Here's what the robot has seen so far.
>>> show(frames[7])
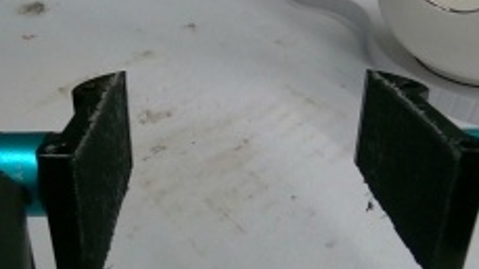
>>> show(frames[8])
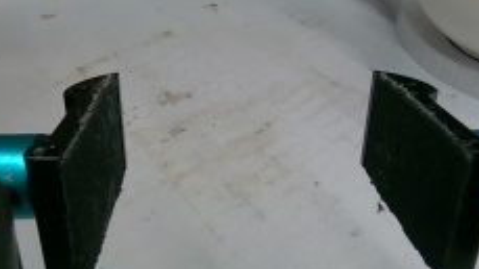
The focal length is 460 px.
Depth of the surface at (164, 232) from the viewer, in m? 0.206m.
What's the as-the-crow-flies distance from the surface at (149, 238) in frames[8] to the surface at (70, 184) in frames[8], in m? 0.135m.
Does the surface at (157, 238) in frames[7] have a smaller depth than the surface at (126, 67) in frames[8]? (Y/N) Y.
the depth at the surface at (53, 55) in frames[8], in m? 0.320m.
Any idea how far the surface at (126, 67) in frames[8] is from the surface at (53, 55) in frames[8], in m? 0.062m.
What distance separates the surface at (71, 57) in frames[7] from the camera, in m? 0.341m.
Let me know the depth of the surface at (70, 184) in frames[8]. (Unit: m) 0.076m.
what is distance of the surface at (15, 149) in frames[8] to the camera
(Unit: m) 0.082m.
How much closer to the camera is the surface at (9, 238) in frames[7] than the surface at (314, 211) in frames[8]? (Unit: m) 0.152m.
